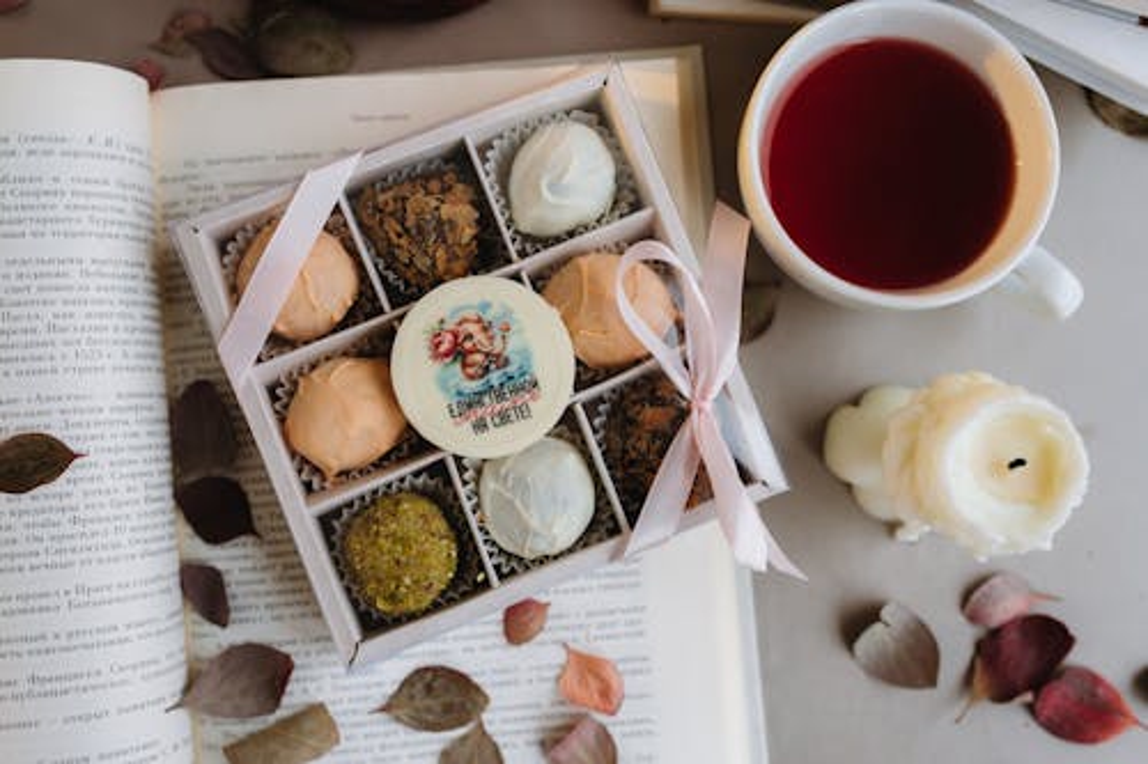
The z-distance from the camera to the red tea in cup at pixel column 889, row 164 is 20.9 inches.
From the viewpoint of this photo, the box of assorted sweets at pixel column 462, row 361 is 20.2 inches away.
The 3D distance between the white candle at pixel column 960, row 462 and the paper cupcake liner at pixel column 485, row 225 comes to 6.3 inches.
The z-distance from the camera to the pink ribbon at pixel column 703, row 391 is 20.1 inches.
From where the picture was taken, the white candle at pixel column 960, row 462 is about 19.1 inches away.
In camera coordinates, the paper cupcake liner at pixel column 485, row 225 has a depth of 20.9 inches.
The direct distance between the red tea in cup at pixel column 889, row 164 and pixel column 1075, row 37 works out to 2.7 inches.
